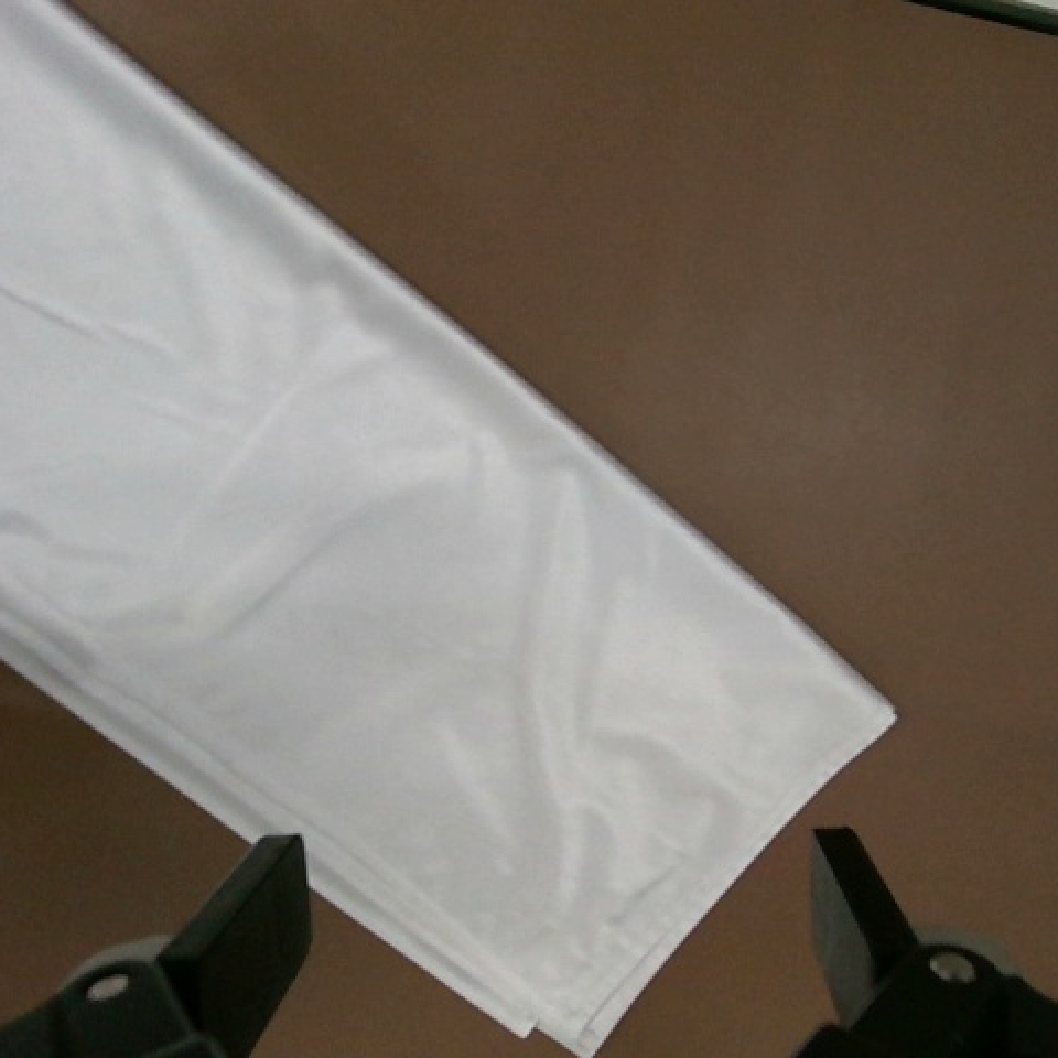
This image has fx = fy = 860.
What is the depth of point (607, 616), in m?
0.579
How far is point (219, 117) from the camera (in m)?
0.538
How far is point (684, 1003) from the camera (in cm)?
61.3
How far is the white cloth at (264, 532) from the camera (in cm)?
56.9
